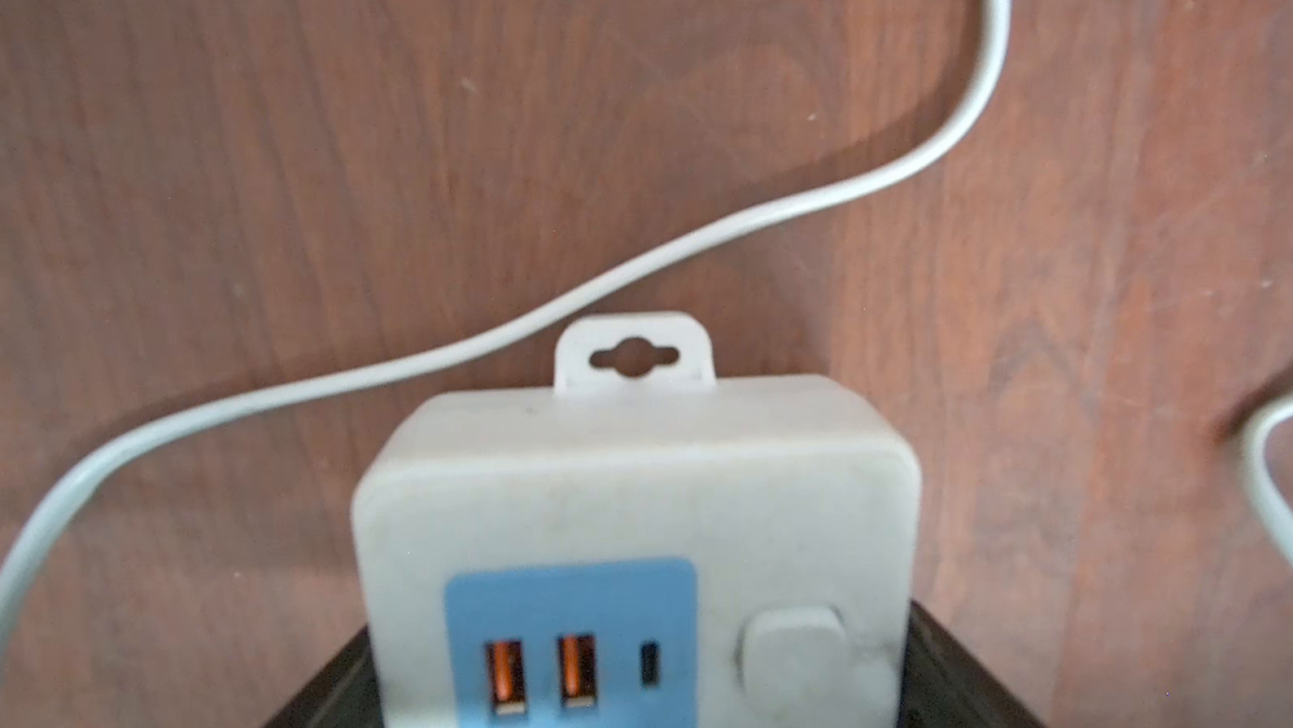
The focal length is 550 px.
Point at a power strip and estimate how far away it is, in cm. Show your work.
Position in the image: (633, 550)
Opposite edges: (356, 550), (913, 547)
Apparent size = sqrt((913 - 356)**2 + (550 - 547)**2) = 557 px
True size ~ 7.0 cm
Depth = focal length * true size / apparent size = 550 * 7.0 / 557 = 6.9 cm
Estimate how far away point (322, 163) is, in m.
0.086
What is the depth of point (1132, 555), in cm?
11.8
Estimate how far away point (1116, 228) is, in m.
0.101
